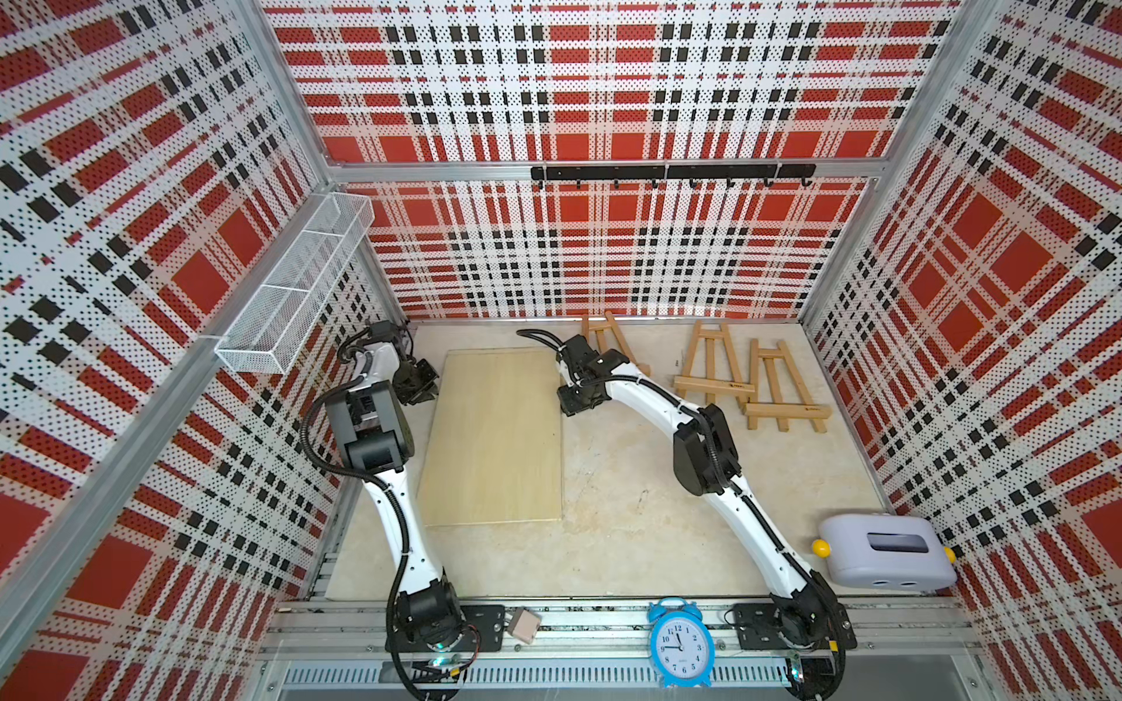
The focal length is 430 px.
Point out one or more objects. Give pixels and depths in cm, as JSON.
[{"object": "small wooden easel", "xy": [820, 414], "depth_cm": 98.8}, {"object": "black hook rail", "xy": [769, 174], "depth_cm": 90.0}, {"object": "white wire mesh basket", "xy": [263, 335], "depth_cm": 69.5}, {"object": "lavender toaster", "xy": [868, 552], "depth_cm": 74.4}, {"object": "blue alarm clock", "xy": [682, 642], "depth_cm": 71.2}, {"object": "small brown square block", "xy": [523, 624], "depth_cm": 73.8}]
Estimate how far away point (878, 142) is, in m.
0.888
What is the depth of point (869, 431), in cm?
101.9
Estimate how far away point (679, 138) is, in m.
0.878
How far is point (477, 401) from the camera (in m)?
1.041
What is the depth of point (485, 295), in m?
1.224
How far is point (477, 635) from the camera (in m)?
0.738
